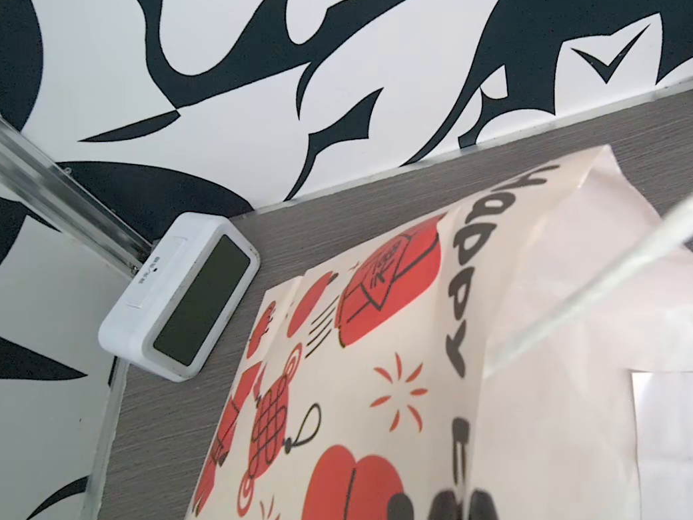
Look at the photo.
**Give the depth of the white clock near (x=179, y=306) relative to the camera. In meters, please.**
0.430 metres

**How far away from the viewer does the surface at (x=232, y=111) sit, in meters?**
0.495 metres

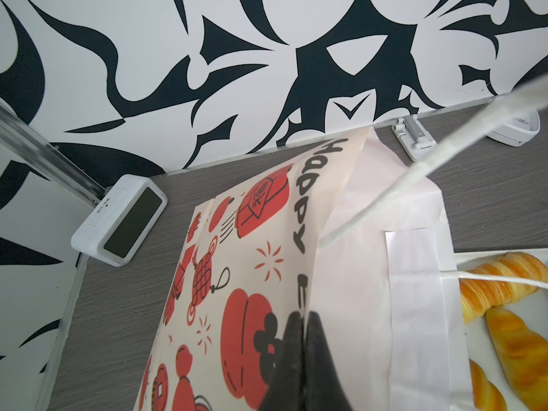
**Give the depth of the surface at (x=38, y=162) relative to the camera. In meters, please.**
0.461 metres

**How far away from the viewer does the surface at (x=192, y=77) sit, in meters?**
0.407 metres

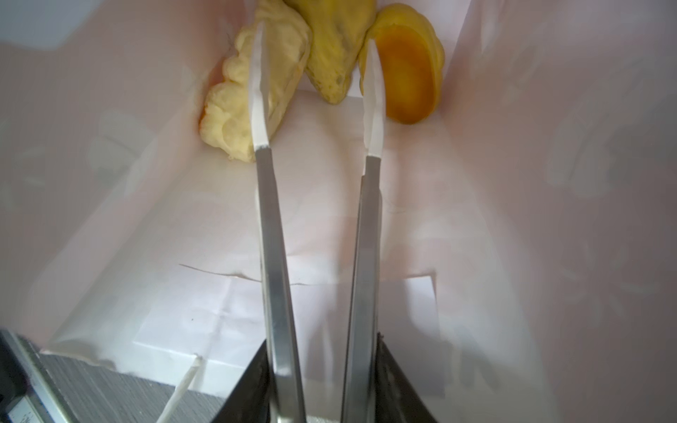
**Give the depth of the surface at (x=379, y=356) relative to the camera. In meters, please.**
0.075 metres

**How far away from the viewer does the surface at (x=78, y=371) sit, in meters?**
0.229 metres

